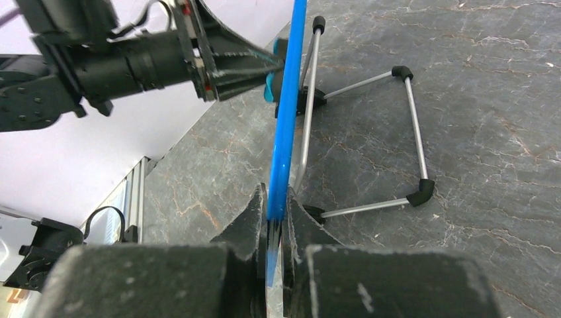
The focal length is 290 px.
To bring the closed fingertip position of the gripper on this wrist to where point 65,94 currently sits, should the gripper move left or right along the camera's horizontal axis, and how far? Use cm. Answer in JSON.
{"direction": "left", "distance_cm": 20.0}

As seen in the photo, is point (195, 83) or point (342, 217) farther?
point (195, 83)

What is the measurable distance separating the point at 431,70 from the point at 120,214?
1.989ft

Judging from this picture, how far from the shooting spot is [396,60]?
0.320m

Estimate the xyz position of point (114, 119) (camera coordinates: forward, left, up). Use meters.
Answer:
(0.622, 0.361, 0.088)

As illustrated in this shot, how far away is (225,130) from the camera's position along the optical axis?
495 millimetres

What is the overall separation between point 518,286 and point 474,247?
1.18 inches

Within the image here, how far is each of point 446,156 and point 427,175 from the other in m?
0.022

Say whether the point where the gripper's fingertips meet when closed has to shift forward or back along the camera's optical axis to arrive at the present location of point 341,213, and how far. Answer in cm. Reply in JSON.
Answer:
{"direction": "forward", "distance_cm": 11.9}

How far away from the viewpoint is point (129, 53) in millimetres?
279

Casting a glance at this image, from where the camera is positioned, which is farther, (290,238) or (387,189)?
(387,189)

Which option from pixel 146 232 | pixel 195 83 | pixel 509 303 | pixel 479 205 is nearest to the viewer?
pixel 509 303

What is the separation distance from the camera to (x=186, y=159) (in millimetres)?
538

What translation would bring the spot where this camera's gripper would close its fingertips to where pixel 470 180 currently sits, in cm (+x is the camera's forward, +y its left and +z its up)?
(6.4, -14.6, 0.1)

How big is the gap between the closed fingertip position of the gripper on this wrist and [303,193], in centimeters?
16.6

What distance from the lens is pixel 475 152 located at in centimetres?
22.0

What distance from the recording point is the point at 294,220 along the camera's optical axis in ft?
0.313

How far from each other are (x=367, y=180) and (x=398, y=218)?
0.048 metres

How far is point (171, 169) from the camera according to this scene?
55.9cm

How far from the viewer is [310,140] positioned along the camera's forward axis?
1.134ft

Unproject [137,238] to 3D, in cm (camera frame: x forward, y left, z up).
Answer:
(51.0, 25.4, -14.1)

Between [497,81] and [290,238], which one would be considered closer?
[290,238]

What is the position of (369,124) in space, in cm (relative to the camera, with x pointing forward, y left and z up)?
(30.1, -9.5, 3.8)

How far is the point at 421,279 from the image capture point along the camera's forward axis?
3.2 centimetres

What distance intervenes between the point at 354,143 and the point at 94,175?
64.6 cm

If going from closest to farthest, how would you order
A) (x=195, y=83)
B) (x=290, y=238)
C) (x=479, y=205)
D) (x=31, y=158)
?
(x=290, y=238), (x=479, y=205), (x=195, y=83), (x=31, y=158)

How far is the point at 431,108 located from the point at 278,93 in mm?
154
